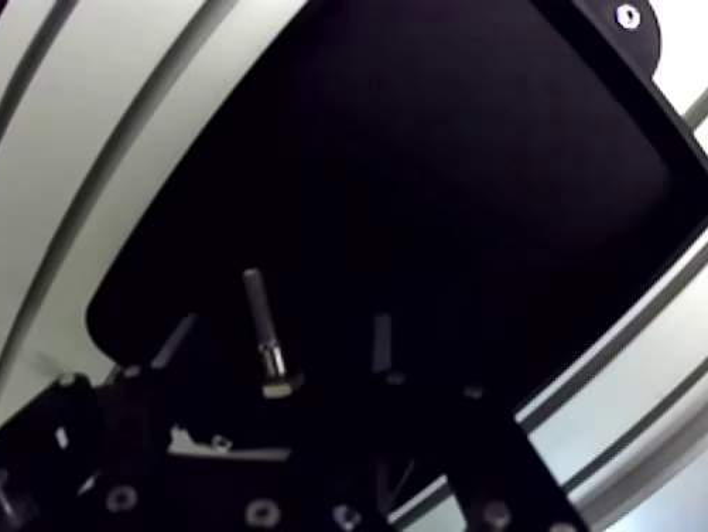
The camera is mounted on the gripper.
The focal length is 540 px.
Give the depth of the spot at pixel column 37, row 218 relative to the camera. 0.188 m.
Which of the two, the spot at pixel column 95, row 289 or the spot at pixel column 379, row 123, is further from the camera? The spot at pixel column 95, row 289.
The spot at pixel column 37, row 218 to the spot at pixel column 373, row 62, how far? 0.141 m.
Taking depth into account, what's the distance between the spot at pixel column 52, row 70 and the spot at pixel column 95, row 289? 0.087 m.
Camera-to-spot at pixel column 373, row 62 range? 0.163 m.
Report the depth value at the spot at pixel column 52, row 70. 0.166 m.
